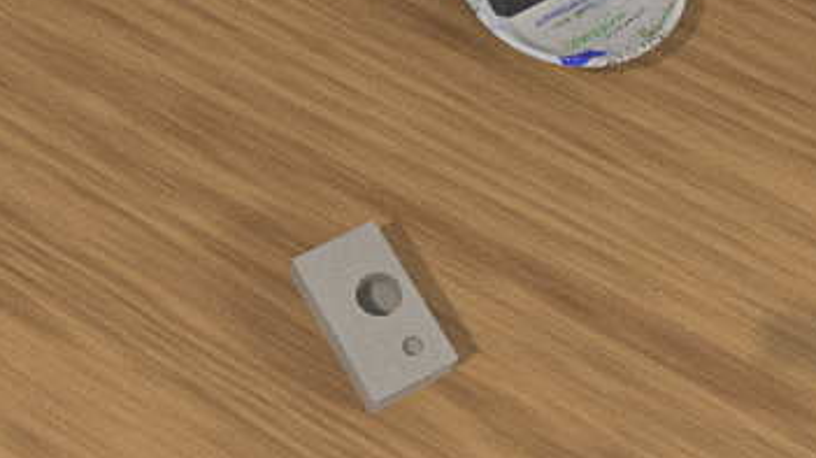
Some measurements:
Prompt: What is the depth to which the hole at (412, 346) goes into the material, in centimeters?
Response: 0.4 centimetres

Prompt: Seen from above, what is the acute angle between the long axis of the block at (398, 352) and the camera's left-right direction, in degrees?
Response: 59°

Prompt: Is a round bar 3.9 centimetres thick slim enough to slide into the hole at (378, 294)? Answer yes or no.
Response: No

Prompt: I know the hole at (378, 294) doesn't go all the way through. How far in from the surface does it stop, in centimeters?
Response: 1.4 centimetres

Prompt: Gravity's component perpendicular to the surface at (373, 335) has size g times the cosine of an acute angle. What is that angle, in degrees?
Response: 0°

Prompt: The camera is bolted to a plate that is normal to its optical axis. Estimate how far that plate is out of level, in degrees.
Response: 26°

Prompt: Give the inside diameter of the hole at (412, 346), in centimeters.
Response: 1.0 centimetres

